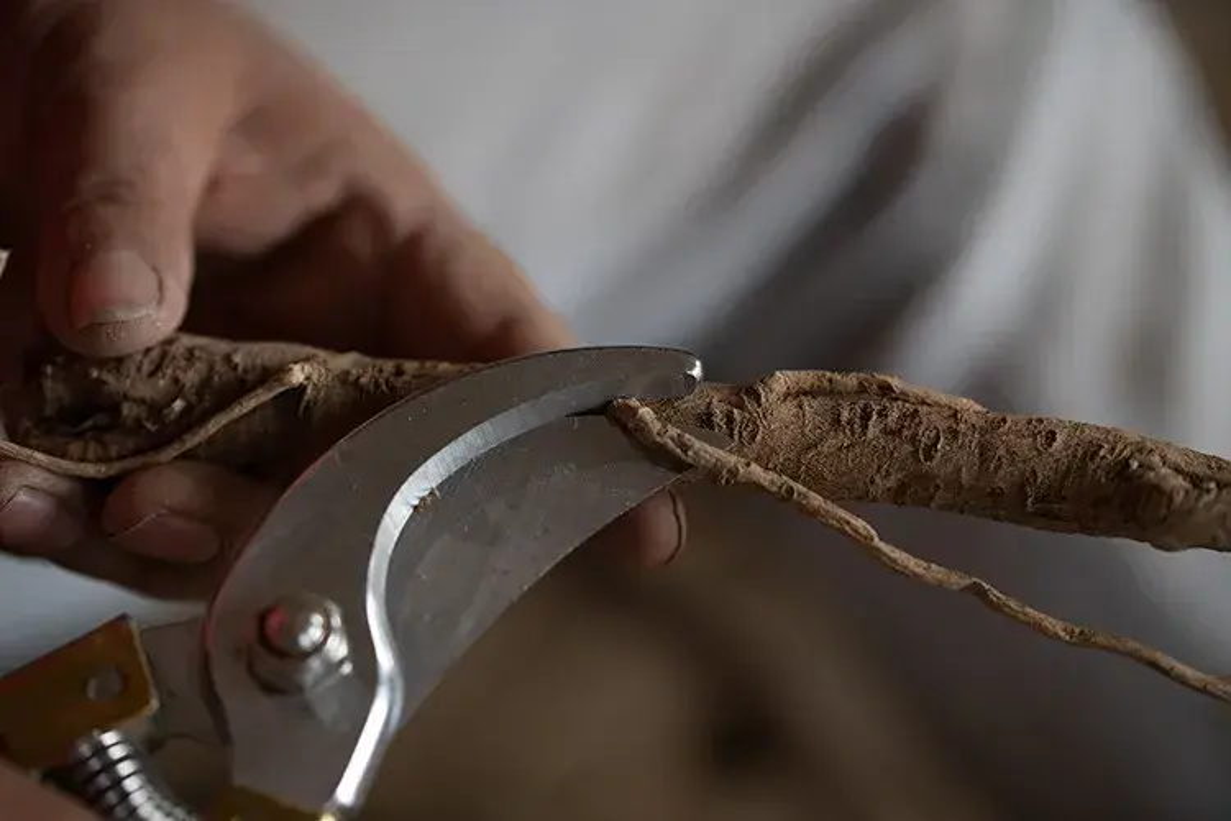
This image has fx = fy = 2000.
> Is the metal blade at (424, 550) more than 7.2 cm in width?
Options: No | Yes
No
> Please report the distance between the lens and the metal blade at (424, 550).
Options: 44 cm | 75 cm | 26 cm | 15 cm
26 cm
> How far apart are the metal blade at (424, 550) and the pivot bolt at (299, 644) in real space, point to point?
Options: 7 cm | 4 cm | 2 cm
2 cm
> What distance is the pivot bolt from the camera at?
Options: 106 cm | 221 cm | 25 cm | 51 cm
25 cm
